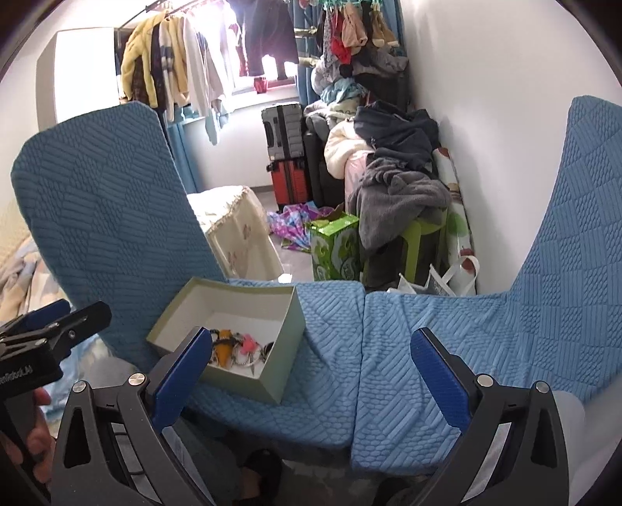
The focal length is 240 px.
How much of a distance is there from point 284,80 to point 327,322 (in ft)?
6.651

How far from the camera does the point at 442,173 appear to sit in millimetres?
837

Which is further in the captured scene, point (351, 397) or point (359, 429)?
point (351, 397)

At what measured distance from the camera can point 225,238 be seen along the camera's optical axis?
69.4 cm

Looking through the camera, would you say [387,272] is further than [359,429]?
Yes

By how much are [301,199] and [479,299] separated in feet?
4.741

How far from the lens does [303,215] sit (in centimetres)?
156.1

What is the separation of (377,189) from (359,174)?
296 millimetres

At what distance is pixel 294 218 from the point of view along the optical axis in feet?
5.034

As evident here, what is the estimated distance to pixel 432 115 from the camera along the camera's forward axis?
0.960 meters

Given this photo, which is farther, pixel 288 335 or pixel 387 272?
pixel 387 272

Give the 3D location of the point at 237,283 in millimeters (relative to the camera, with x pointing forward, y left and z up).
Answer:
(604, 186, -64)

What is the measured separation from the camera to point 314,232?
92.0cm

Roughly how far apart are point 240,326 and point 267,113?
4.681 feet

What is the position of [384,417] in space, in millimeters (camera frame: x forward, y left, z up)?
(293, -115, -241)

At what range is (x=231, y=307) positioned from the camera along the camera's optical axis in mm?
493

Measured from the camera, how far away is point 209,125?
4.722 ft
